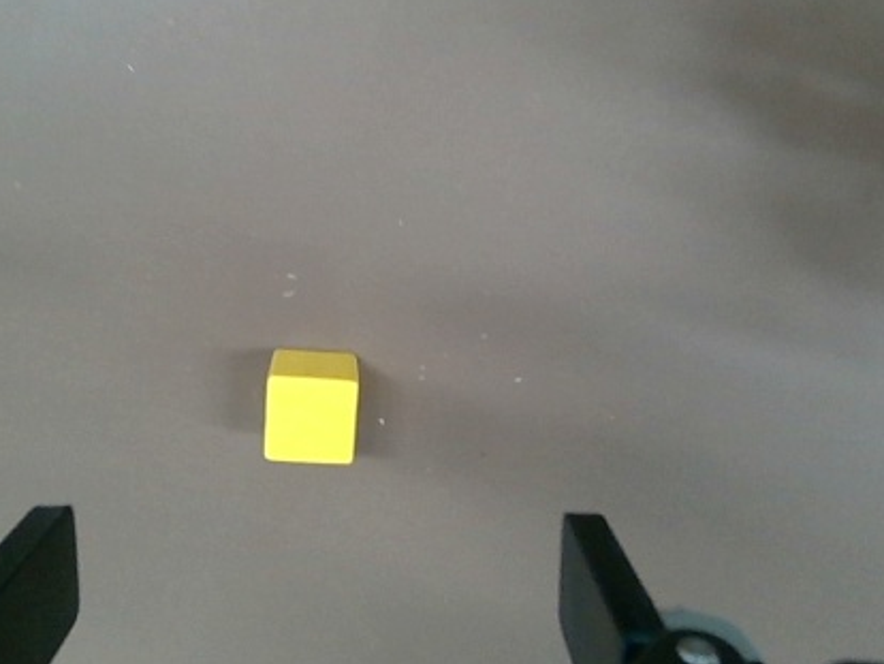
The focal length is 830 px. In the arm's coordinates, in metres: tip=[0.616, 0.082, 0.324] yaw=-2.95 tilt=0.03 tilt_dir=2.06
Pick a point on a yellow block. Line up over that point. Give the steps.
Yellow block: pixel (314, 404)
Where the gripper would land: (352, 252)
Gap right in the picture ≈ -0.022 m
Gap up in the picture ≈ -0.077 m
Picture right, in the arm's axes = (cos(yaw), sin(yaw)) = (cos(-2.95), sin(-2.95)) = (-0.982, -0.190)
Picture up, in the arm's axes = (-sin(yaw), cos(yaw)) = (0.190, -0.982)
Move = gap right * picture right + gap up * picture up = -0.022 * (-0.982, -0.190) + (-0.077) * (0.190, -0.982) = (0.007, 0.080) m
Target = tip + move = (0.616, 0.082) + (0.007, 0.080) = (0.623, 0.162) m
Distance to move = sqrt(0.007^2 + 0.080^2) = 0.080 m
Lined up to begin with (within 0.02 m)? 0.080 >= 0.02, so no
